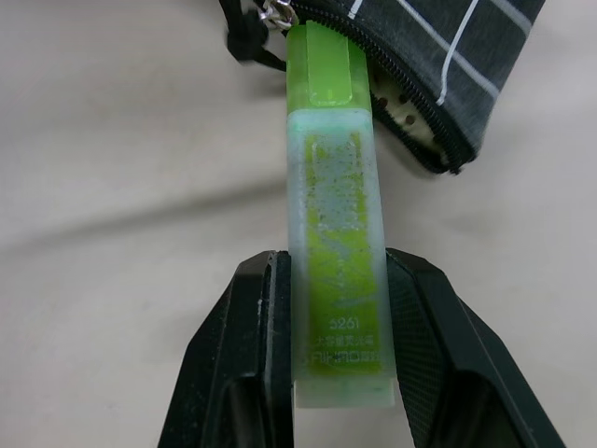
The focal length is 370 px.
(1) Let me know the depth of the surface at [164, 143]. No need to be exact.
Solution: I'd estimate 0.14 m.
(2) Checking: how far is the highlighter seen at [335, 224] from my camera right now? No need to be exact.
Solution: Around 0.09 m.
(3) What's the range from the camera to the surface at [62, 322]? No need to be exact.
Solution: Its depth is about 0.11 m.
